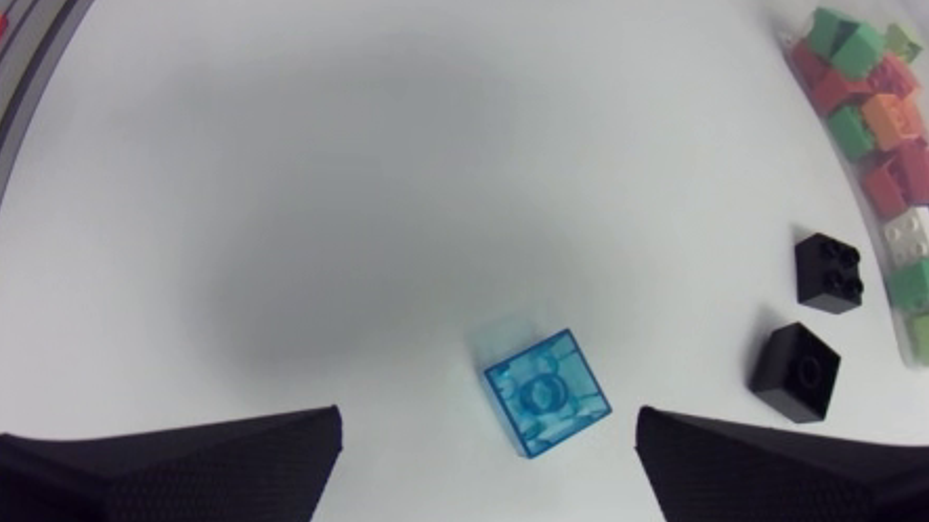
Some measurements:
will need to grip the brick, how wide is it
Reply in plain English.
The span of the brick from edge to edge is 0.032 m.
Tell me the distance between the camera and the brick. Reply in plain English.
The depth at the brick is 0.149 m.
